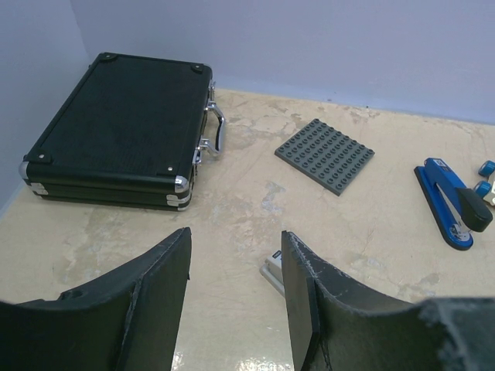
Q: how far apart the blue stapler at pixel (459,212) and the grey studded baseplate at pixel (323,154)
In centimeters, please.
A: About 21.3 centimeters.
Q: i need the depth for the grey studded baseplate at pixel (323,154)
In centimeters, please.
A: About 50.9 centimeters.
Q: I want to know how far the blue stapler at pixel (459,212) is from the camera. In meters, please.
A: About 0.416 meters.
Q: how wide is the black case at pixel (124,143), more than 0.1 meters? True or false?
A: True.
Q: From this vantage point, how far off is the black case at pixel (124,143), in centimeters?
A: About 40.1 centimeters.
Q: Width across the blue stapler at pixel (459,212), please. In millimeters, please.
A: About 59 millimeters.
